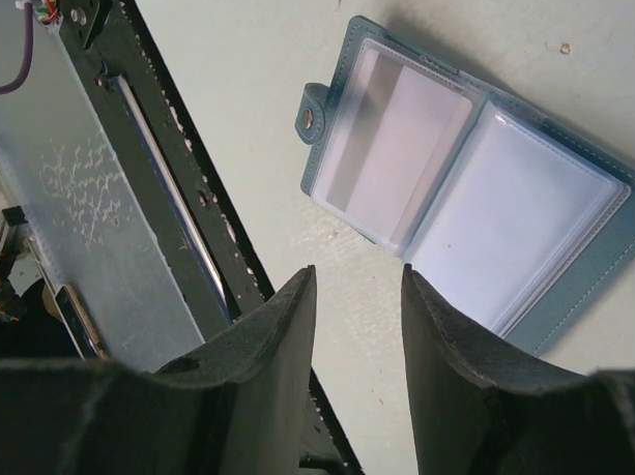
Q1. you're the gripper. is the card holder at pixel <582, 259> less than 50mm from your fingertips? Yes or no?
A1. No

